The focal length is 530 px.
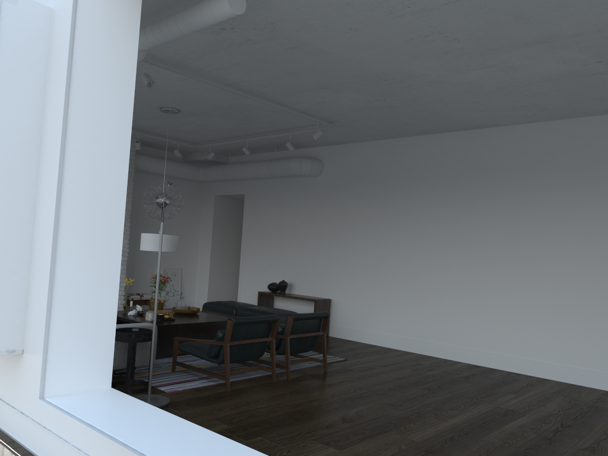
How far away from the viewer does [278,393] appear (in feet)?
16.5

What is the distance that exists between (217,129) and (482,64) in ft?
15.0

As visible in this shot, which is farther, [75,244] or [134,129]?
[134,129]

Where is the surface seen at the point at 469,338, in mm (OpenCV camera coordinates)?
(2251, 1499, 7167)

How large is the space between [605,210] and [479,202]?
5.07ft

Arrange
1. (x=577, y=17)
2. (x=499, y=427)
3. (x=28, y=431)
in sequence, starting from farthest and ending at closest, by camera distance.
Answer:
1. (x=499, y=427)
2. (x=577, y=17)
3. (x=28, y=431)

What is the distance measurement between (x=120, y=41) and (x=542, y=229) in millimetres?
5644

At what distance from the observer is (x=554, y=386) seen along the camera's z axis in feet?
19.9

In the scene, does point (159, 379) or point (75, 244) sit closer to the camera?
point (75, 244)

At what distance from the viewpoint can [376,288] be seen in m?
8.22

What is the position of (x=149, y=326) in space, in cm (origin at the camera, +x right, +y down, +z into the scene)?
(-155, 99, 528)

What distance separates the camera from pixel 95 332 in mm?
2685

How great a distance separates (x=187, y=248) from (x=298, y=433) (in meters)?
7.58

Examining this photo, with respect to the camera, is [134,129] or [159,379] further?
[134,129]

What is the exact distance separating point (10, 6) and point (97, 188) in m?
1.69

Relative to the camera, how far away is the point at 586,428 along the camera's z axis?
4.55 metres

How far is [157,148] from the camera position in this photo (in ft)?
34.0

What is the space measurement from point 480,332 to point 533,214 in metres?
1.71

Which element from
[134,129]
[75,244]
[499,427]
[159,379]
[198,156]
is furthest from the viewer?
[198,156]

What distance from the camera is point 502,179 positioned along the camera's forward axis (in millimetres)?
7031

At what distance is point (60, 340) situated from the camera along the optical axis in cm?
255

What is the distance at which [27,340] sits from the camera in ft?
11.5

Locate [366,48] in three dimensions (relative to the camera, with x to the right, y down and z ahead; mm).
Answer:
(564, -1613, 4745)
